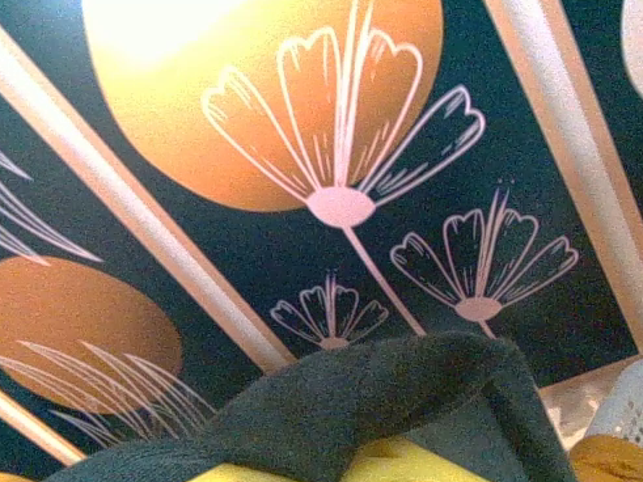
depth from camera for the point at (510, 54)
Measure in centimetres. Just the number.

37.5

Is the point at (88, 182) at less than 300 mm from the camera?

No.

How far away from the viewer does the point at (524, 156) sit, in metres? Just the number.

0.413

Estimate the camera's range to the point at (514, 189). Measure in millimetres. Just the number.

428

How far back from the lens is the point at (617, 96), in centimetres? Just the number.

38.4

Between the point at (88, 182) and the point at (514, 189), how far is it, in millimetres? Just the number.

364

